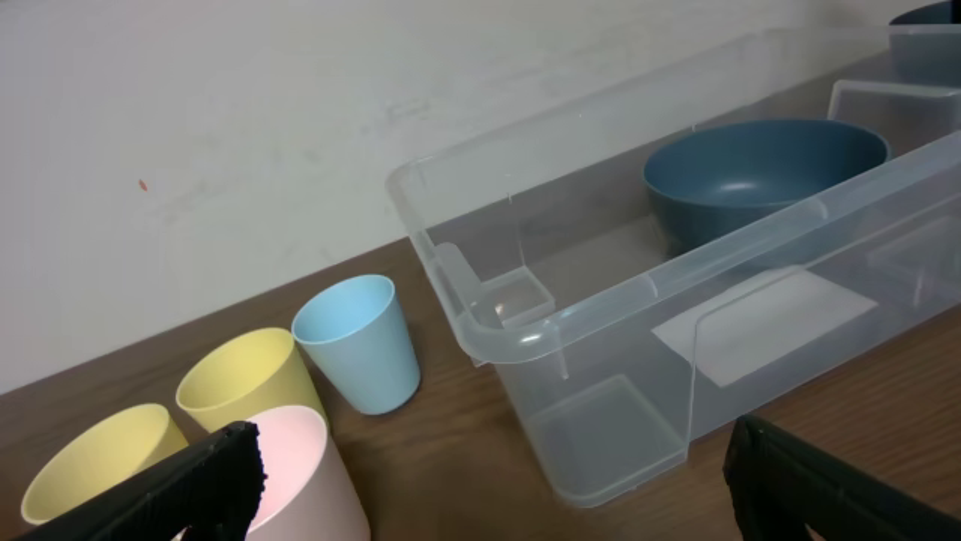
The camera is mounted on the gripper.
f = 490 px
The pink cup at column 311, row 510: lateral and vertical shift needed to align the TCP, in cm? A rough figure will do. Say it as you would aloud. Eight centimetres left / twelve centimetres down.
Tell me how much farther the gripper must advance to line up with the yellow cup at column 242, row 368. Measure in cm. A rough figure will do. Say it as you would aloud. Twenty-one centimetres.
do i go right to grab the blue-grey bowl at column 745, row 167? Return a boolean. True
Tell me whether the yellow cup at column 242, row 368 is left or right of the end effector. Left.
